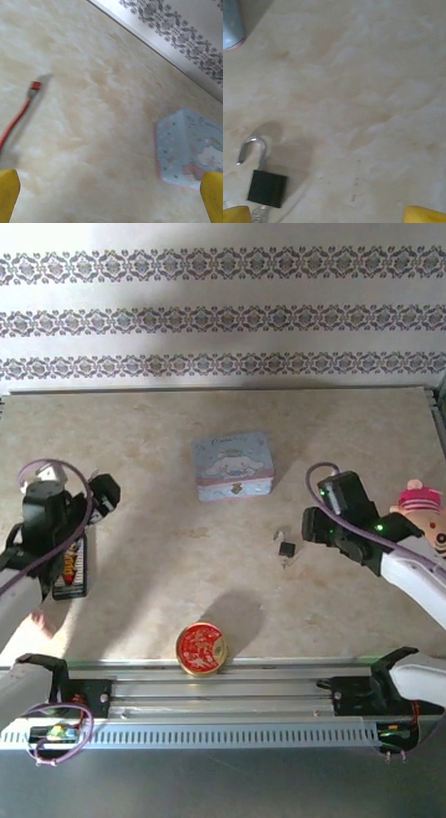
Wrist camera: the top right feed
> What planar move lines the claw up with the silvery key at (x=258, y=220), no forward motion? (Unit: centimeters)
Left by 6.0 cm, then down by 9.9 cm
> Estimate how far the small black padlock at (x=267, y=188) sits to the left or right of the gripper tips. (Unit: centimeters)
Left by 5.1 cm
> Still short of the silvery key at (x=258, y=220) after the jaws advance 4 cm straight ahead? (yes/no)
Yes
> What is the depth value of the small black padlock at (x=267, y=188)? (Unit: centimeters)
Around 21.2 cm
